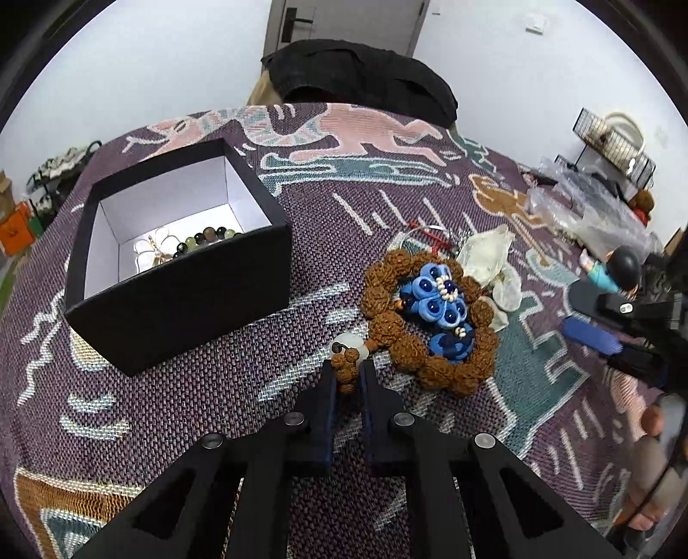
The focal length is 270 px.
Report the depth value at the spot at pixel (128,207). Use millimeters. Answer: 131
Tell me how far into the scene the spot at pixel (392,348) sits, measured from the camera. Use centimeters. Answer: 13.0
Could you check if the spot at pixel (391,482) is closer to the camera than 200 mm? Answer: Yes
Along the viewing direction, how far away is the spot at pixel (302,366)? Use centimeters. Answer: 12.8
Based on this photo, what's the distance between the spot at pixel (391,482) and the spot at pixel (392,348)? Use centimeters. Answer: 6.7
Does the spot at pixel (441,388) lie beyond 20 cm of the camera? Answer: No
